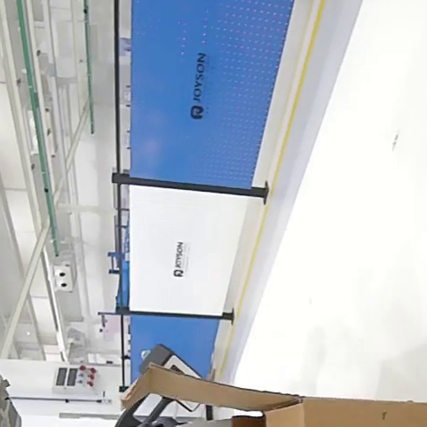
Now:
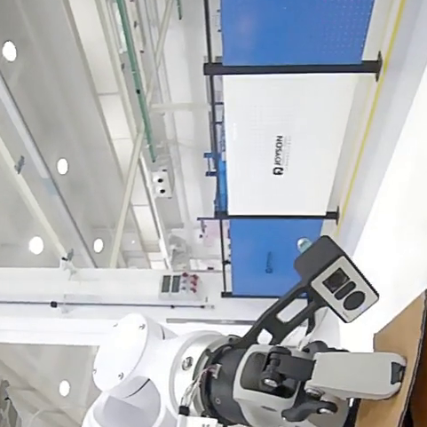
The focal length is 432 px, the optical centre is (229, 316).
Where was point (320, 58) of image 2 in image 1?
[223, 177]
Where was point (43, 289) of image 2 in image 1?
out of view
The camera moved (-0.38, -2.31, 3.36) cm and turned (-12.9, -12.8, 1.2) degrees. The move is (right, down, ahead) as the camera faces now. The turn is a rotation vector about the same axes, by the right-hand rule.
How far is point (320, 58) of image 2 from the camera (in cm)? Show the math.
In image 1: (223, 177)
Lens distortion: too large to triangulate
Depth ≈ 249.3 cm
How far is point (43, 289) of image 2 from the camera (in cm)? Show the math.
In image 1: out of view, so can't triangulate
Depth ≈ 328.1 cm
